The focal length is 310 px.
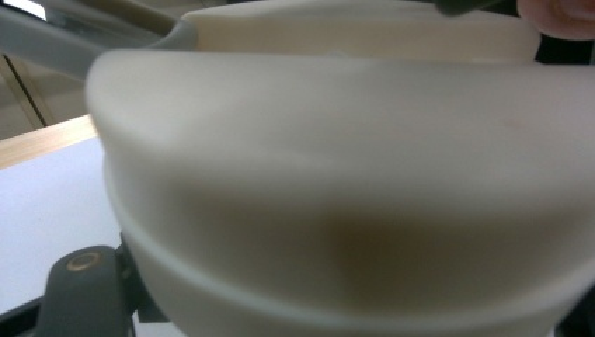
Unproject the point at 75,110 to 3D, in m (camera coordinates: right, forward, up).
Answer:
(-0.882, 1.196, 0.232)

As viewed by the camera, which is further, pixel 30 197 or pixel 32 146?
pixel 32 146

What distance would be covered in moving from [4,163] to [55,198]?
12.3 cm

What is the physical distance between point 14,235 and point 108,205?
4.6cm

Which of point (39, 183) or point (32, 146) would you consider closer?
point (39, 183)

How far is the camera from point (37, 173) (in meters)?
0.209

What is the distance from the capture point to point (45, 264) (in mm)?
149

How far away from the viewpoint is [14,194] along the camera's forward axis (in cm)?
19.1

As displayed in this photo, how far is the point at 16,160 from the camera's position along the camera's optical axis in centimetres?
26.1

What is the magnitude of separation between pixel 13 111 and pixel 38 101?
79 mm

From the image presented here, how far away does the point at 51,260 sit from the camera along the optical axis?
0.497 ft

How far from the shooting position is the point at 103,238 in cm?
16.3

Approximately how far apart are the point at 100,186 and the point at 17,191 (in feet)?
0.166

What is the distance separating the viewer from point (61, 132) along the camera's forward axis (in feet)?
0.986

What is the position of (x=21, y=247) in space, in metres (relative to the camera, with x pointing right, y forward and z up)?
(-0.144, 0.157, -0.041)

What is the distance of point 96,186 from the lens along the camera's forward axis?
19.8cm
